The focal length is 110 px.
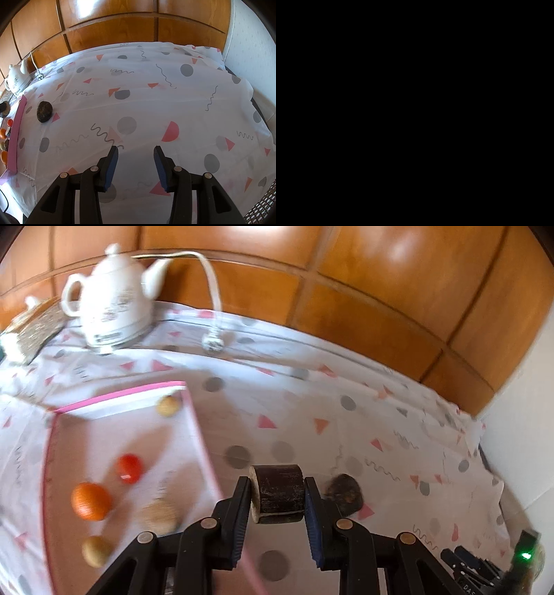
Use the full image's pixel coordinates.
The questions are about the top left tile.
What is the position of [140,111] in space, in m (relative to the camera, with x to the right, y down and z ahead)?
(0.008, -0.015, 0.177)

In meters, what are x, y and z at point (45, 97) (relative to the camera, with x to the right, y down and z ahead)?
(-0.269, -0.068, 0.226)

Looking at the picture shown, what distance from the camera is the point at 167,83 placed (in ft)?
0.717

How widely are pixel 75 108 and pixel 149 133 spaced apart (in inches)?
6.08

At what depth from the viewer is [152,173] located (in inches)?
4.72

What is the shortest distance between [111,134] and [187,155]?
116 mm

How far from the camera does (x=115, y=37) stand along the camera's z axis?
33.4 cm

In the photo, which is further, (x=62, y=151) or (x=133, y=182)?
(x=62, y=151)

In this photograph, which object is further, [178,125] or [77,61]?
[77,61]

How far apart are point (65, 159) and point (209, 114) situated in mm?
263

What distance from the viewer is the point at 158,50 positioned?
33.3cm

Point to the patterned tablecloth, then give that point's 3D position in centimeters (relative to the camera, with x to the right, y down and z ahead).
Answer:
(155, 103), at (3.6, -3.0, 18.6)

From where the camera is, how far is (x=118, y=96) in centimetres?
20.2

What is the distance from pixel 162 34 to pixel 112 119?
1.366 ft

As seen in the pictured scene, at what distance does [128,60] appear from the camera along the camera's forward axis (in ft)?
0.920

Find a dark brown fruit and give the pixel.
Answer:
(44,111)

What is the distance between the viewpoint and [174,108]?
6.97 inches

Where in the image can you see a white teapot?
(16, 79)

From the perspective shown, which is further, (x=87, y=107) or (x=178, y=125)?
(x=87, y=107)

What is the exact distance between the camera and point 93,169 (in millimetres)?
73
